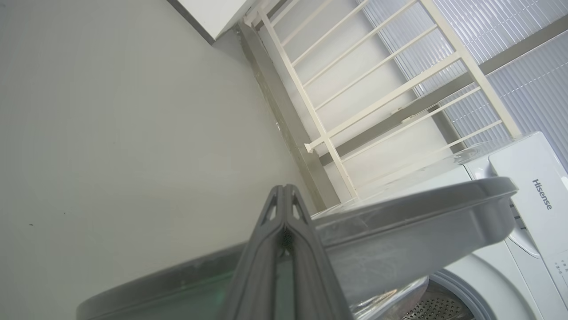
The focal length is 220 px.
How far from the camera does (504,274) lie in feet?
1.17

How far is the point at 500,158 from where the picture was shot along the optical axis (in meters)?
0.34

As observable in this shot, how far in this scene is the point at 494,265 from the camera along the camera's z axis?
0.36 m

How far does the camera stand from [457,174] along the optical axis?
36.8 centimetres

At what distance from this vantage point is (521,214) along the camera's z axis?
0.34m

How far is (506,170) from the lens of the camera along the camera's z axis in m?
0.34

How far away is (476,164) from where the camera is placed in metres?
0.36
